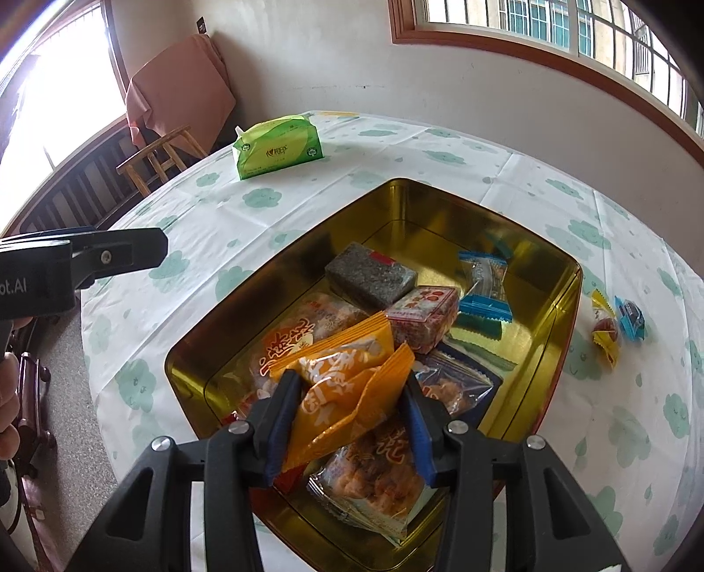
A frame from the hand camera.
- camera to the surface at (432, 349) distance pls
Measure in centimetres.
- About 14.7 centimetres.
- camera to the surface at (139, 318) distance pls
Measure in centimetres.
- About 22.3 centimetres.
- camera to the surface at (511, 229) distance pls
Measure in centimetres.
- About 16.9 centimetres.
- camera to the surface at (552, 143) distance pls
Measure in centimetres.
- About 66.1 centimetres.
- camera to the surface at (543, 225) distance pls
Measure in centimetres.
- About 23.6 centimetres.
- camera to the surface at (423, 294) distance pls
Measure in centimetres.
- About 16.4 centimetres.
